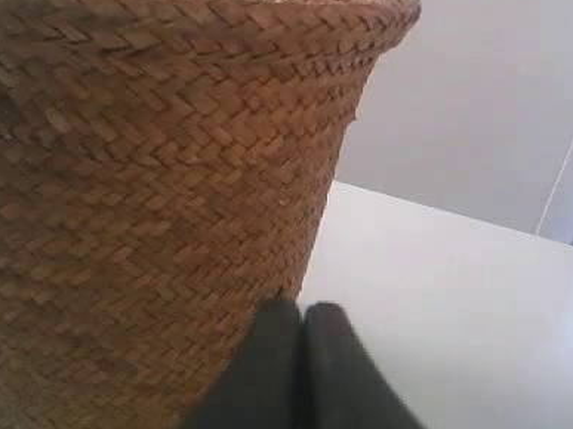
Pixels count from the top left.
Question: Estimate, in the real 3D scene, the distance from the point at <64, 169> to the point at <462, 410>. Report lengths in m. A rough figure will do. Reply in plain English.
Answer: The point at <64, 169> and the point at <462, 410> sit about 0.31 metres from each other.

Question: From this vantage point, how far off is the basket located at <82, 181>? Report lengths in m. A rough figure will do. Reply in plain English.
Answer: The distance between the lens and the basket located at <82, 181> is 0.26 metres.

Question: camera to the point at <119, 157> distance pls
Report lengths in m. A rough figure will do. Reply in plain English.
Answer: From the lens, the point at <119, 157> is about 0.25 metres away.

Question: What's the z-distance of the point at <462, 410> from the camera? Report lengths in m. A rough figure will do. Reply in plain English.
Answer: The point at <462, 410> is at a depth of 0.47 metres.

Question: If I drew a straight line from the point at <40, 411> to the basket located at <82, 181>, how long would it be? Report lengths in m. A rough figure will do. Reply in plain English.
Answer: The real-world distance between the point at <40, 411> and the basket located at <82, 181> is approximately 0.12 metres.

